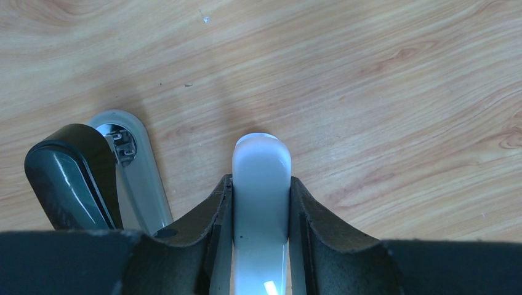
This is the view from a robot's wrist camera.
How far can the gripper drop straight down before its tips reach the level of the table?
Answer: 31 millimetres.
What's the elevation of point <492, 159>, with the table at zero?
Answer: 0 millimetres.
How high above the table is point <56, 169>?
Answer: 61 millimetres.
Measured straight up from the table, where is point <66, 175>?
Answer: 61 millimetres.
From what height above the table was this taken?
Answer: 173 millimetres.
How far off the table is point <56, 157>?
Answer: 61 millimetres.
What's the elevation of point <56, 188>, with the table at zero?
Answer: 61 millimetres.
